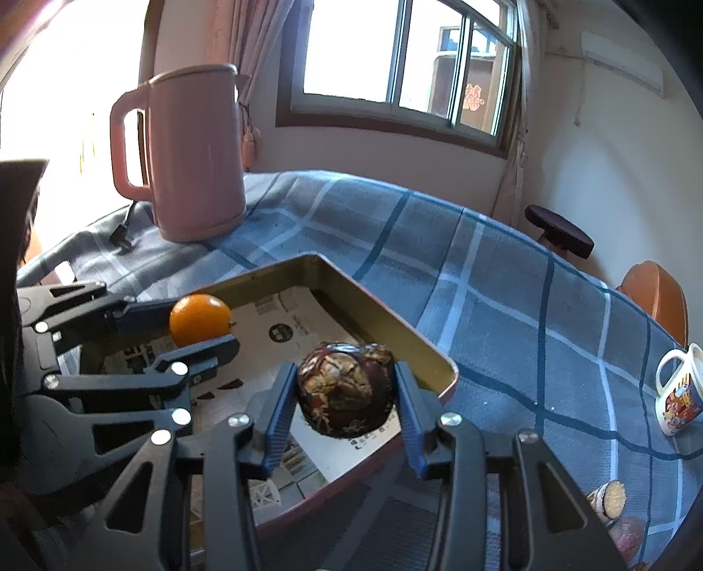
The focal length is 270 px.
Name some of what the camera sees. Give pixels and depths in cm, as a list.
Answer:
- orange (200, 318): 13.4 cm

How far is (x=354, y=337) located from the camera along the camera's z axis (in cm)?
20.9

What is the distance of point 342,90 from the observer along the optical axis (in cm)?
99.7

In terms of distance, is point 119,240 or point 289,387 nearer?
point 289,387

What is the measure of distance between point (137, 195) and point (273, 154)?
837 millimetres

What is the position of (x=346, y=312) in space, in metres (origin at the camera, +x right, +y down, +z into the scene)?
(0.003, 0.009, 0.215)

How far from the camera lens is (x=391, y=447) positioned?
10.9cm

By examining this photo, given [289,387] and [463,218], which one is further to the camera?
[463,218]

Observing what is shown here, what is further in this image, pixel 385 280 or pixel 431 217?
pixel 431 217

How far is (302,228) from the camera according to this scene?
32.8 centimetres

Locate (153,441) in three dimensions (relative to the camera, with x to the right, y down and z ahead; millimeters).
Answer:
(-56, 42, 57)

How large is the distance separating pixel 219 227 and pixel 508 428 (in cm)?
37.8

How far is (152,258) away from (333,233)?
0.226 meters

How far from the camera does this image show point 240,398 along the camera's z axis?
0.518 feet

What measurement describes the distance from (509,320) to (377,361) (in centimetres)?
20.3

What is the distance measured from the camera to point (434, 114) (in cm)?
127.0

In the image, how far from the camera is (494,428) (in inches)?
5.98

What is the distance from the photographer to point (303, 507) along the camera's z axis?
0.267 ft
